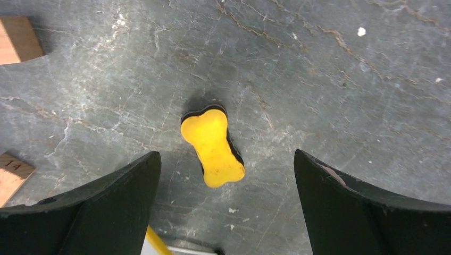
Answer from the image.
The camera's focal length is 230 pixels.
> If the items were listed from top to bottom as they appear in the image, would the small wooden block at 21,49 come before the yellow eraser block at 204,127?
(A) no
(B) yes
B
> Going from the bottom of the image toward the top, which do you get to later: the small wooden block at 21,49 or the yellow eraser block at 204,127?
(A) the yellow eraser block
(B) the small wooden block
B
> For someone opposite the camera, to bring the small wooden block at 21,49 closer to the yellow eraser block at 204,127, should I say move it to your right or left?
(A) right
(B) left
B
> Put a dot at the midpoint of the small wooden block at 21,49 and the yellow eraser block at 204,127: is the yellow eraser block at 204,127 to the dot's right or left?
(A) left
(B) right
B
